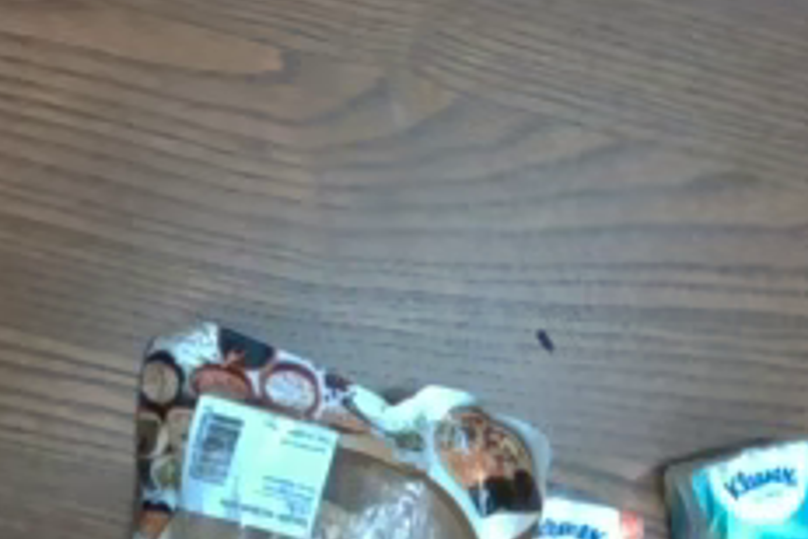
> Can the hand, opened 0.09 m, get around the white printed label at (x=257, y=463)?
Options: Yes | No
Yes
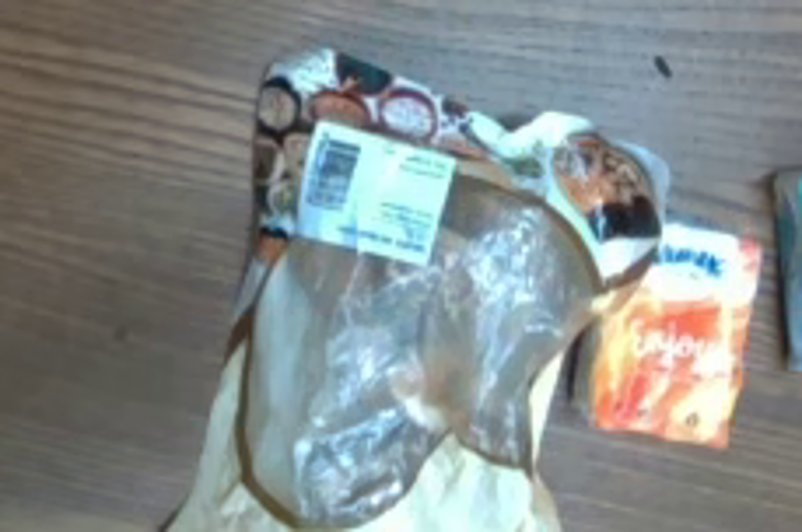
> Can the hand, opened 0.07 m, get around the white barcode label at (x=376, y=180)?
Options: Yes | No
Yes
